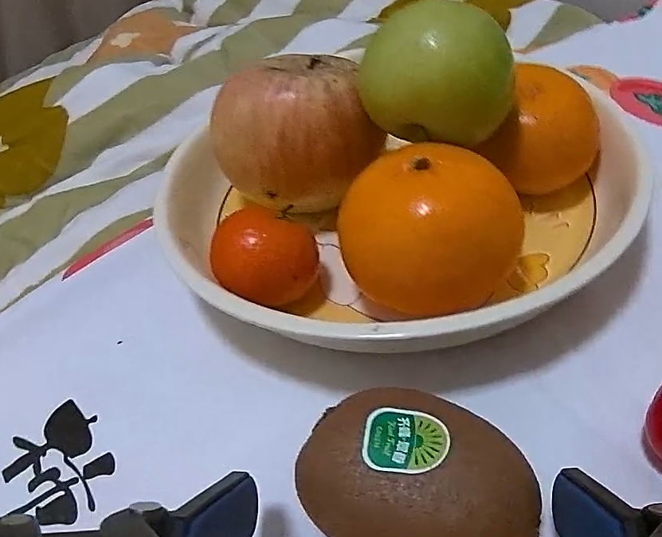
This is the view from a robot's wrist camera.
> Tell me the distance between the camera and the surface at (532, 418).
17.7 cm.
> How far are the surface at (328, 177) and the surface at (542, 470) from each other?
13.0 cm.
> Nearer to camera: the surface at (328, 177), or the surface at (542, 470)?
The surface at (542, 470).
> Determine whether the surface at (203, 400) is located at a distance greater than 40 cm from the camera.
No.
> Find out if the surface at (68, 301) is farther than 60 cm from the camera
No.
